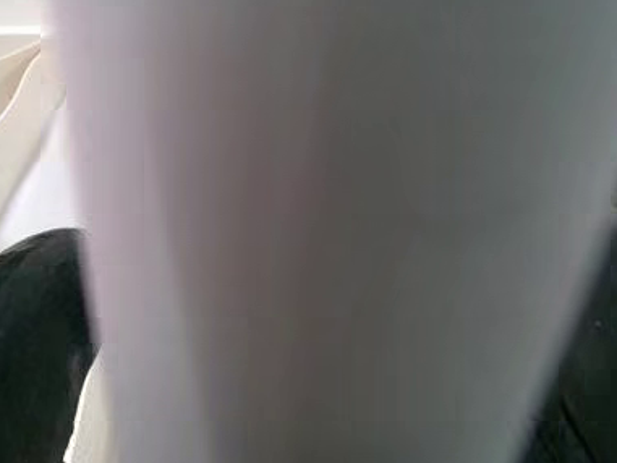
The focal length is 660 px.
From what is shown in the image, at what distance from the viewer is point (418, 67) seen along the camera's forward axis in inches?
1.96

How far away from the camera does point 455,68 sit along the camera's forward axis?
52 millimetres

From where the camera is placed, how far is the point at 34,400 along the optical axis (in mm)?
66

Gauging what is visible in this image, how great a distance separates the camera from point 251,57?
5.1 cm

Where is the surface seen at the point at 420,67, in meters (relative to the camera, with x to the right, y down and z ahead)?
(0.009, -0.013, 0.050)

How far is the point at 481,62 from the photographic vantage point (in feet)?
0.177

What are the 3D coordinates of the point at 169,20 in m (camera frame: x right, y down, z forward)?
(-0.012, -0.019, 0.056)

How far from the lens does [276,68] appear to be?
0.166ft

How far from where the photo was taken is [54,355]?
69 millimetres

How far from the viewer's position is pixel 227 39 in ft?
0.170
